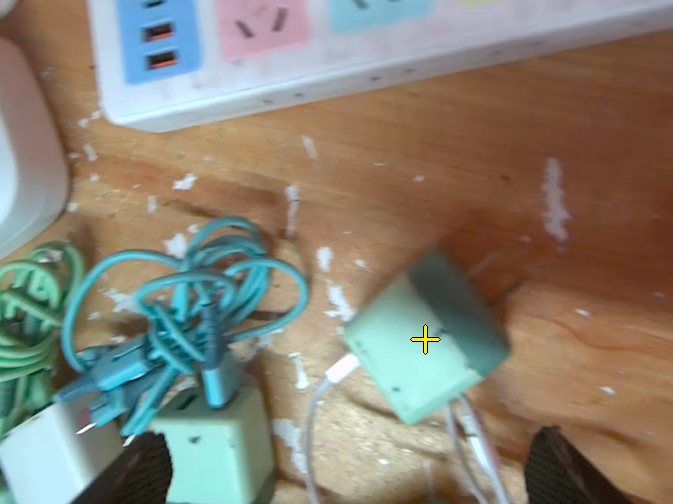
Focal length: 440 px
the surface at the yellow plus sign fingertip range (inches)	2.3
